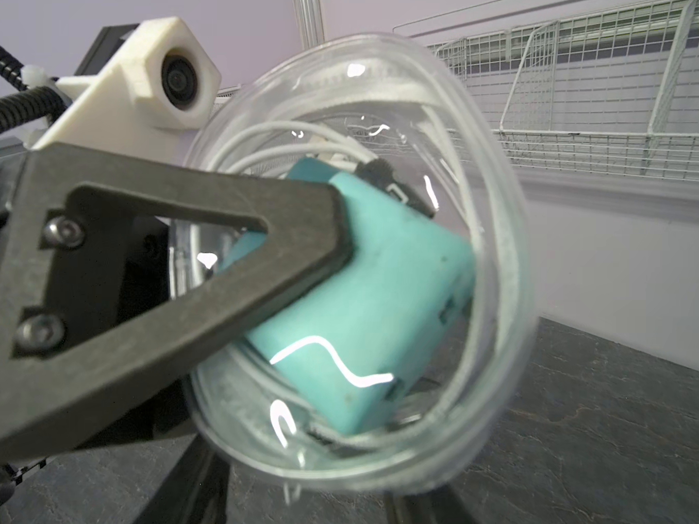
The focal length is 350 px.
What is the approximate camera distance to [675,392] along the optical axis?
0.482 m

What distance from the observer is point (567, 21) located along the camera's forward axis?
43.1 centimetres

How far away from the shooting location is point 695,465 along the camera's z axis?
1.358ft

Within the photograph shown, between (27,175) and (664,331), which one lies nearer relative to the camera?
(27,175)

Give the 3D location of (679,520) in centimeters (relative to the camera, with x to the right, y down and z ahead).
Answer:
(29.3, 21.7, 37.5)

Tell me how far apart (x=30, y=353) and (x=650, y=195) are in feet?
1.992

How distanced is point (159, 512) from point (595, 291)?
639mm

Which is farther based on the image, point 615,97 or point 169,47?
point 615,97

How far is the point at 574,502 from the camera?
38.9cm

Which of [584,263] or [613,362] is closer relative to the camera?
[613,362]

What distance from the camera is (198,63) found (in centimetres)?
11.5

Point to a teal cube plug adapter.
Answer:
(366, 323)

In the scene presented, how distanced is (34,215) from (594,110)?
1.871ft

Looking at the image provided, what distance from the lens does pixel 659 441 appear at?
43.5cm

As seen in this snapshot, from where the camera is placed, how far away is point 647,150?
1.111 ft

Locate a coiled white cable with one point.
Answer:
(265, 133)

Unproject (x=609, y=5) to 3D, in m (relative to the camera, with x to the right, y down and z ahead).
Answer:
(0.281, -0.265, 0.407)

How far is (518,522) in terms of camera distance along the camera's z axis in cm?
37.7

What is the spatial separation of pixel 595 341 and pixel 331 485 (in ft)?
2.009
